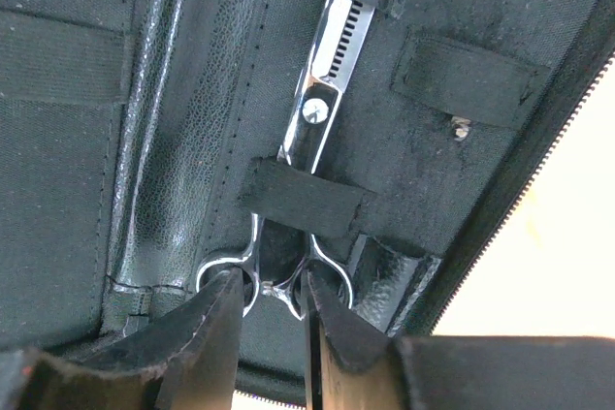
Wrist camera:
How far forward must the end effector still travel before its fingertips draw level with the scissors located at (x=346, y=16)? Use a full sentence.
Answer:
The forward distance from the fingertips along the gripper's pointing direction to the scissors located at (x=346, y=16) is 29 millimetres.
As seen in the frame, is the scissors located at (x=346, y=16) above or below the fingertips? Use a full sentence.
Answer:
The scissors located at (x=346, y=16) appears above the fingertips in the frame.
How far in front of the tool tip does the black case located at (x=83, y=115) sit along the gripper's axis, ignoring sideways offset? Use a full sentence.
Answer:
The remaining forward travel before the fingers are even with the black case located at (x=83, y=115) is 12 millimetres.
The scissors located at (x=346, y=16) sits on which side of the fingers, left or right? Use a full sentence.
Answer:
To line up with the scissors located at (x=346, y=16), the gripper must shift right.
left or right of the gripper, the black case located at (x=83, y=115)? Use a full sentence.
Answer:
To bring the tool in line with the black case located at (x=83, y=115), nudge it left.
